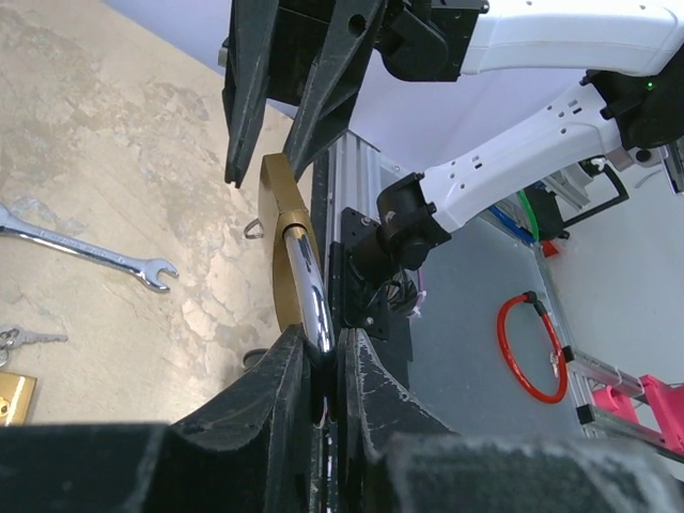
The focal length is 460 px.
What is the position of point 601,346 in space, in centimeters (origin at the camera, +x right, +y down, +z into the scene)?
(147.2, 51.2, 256.7)

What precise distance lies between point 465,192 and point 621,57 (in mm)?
181

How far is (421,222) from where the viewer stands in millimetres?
510

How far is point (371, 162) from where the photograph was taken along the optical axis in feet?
2.622

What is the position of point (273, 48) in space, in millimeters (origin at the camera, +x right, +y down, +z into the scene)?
(-31, -95, 211)

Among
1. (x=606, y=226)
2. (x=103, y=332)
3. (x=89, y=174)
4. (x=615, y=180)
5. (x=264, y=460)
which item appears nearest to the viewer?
(x=264, y=460)

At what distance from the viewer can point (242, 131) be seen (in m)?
0.198

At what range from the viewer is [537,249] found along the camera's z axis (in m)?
1.075

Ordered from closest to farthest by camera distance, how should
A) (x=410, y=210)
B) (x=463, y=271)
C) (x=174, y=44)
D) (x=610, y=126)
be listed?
(x=610, y=126) → (x=410, y=210) → (x=174, y=44) → (x=463, y=271)

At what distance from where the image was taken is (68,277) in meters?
0.386

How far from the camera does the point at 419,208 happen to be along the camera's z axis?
1.680ft

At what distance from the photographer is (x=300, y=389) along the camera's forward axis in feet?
0.292

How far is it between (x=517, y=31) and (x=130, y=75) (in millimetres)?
448

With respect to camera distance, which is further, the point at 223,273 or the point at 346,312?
the point at 346,312

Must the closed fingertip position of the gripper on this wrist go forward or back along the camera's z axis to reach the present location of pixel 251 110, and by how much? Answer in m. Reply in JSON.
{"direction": "forward", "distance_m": 0.051}

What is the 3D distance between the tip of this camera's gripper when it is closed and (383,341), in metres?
0.434

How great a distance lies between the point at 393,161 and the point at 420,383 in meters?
0.436

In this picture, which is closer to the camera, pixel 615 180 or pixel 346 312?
pixel 346 312

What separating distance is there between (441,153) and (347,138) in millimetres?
178

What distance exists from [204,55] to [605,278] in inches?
107.01

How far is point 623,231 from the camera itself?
2739 millimetres

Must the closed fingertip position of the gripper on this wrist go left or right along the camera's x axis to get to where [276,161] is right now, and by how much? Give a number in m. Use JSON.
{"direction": "left", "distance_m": 0.021}

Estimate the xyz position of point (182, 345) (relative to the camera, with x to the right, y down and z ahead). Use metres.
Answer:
(-0.143, 0.080, 0.415)

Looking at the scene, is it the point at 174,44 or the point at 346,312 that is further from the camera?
the point at 174,44

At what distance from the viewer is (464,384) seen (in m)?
0.628

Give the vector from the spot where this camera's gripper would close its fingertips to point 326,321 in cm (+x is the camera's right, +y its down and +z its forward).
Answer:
(0.0, -0.8, -2.4)

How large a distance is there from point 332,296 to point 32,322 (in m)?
0.305
